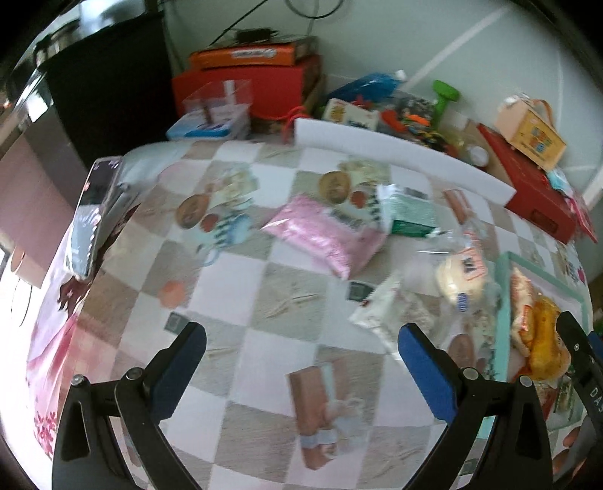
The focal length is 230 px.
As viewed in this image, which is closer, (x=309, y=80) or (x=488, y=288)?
(x=488, y=288)

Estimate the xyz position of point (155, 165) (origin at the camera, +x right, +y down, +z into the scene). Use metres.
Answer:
(-0.233, -0.151, 0.299)

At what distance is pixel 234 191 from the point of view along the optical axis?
0.264m

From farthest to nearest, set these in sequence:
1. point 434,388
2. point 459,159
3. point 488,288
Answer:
point 459,159 → point 488,288 → point 434,388

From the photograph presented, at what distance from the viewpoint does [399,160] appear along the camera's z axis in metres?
0.308

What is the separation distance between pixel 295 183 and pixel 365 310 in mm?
168

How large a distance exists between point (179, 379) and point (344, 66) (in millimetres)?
656

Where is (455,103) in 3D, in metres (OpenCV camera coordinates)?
(0.407, -0.412, 0.401)

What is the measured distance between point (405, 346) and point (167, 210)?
27.9cm

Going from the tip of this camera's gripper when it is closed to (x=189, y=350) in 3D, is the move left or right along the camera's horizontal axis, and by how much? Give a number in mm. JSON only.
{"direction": "left", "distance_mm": 49}

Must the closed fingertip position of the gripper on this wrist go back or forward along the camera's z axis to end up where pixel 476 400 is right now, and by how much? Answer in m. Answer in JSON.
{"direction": "back", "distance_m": 0.082}

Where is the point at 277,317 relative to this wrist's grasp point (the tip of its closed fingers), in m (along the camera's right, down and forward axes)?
(-0.020, 0.016, 0.067)

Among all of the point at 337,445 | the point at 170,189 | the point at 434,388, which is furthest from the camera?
the point at 170,189

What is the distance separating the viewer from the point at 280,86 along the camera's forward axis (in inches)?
13.61

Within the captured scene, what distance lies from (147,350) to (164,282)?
71mm

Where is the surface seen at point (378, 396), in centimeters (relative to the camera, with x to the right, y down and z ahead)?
(6.7, 11.7, 16.5)

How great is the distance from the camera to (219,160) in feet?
0.943

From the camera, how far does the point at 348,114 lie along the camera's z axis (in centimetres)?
36.9

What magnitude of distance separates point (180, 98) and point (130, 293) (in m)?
0.455

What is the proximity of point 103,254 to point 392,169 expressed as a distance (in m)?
0.408

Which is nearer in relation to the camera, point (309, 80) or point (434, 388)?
point (434, 388)

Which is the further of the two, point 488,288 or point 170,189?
point 170,189

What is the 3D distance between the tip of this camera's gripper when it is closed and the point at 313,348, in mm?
69

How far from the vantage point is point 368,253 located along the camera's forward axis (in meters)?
0.205

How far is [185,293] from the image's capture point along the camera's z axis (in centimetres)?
20.3

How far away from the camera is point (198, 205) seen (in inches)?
10.01

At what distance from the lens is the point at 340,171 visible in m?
0.281
